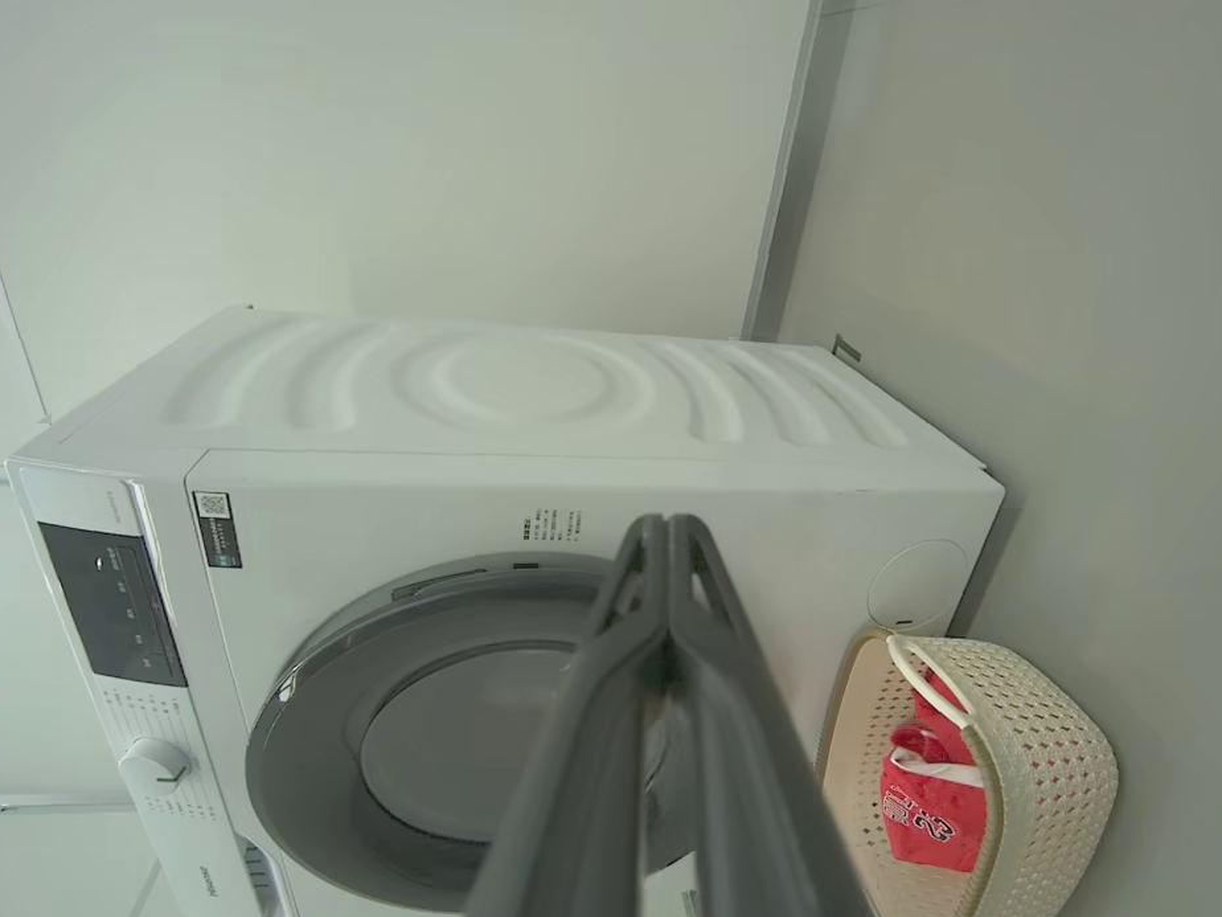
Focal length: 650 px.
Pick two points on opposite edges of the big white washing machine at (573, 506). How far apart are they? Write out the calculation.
Real span ≈ 76.3 cm
Edges: (102, 719), (861, 377)
Apparent span = √((861 - 102)² + (719 - 377)²) = 832 px
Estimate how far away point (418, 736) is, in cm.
57.7
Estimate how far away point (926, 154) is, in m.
0.700
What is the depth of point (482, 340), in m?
0.659
